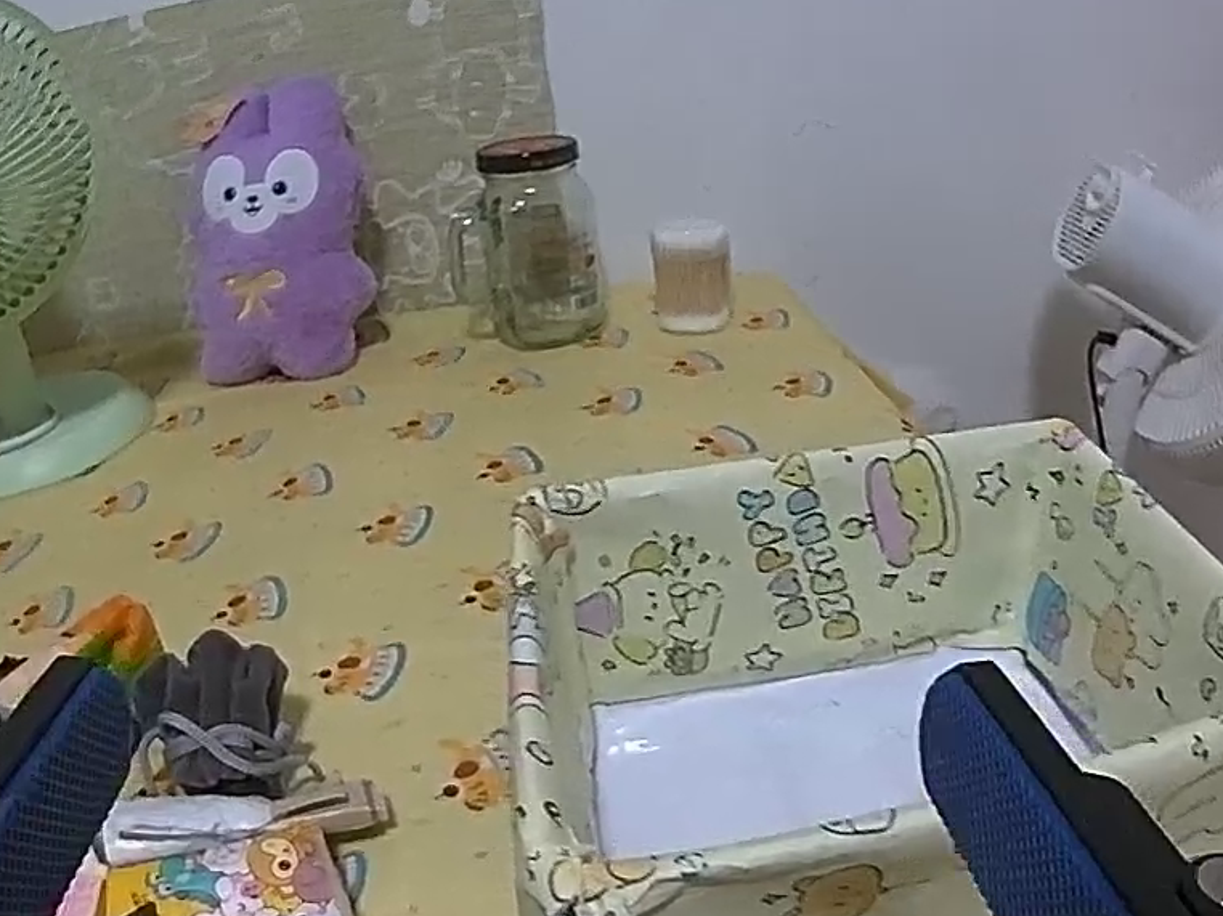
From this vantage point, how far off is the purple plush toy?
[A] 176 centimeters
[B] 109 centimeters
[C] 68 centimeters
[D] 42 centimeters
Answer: [C] 68 centimeters
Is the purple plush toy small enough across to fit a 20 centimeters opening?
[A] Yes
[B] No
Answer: [A] Yes
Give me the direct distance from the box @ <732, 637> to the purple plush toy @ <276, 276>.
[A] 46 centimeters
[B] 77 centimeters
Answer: [A] 46 centimeters
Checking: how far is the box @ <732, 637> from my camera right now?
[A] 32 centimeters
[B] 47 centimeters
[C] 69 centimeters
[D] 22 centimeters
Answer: [A] 32 centimeters
